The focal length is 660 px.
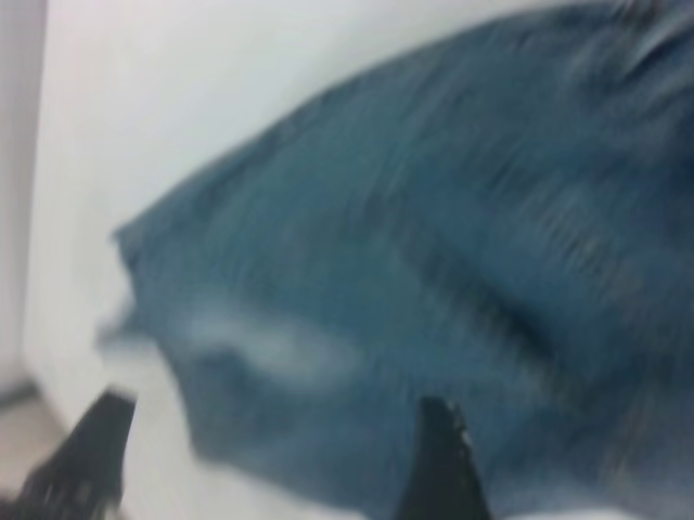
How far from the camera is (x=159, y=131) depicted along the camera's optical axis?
35.7cm

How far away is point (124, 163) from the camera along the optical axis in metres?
0.40

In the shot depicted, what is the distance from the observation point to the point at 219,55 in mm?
296

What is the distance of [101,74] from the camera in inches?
14.83

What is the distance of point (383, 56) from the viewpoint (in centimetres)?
23.4

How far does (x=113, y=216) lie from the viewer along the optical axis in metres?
0.44

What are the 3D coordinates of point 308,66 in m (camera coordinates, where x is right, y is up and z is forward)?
(-0.013, 0.079, 0.261)

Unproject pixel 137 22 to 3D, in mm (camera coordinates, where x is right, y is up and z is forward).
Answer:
(-101, 122, 331)

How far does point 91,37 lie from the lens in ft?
1.21

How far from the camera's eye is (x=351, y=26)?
238 mm

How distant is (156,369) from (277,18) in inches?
11.96

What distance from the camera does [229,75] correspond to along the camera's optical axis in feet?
0.97

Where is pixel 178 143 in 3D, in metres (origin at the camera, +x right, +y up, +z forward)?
(-0.086, 0.065, 0.349)

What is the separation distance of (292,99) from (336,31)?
0.130 ft
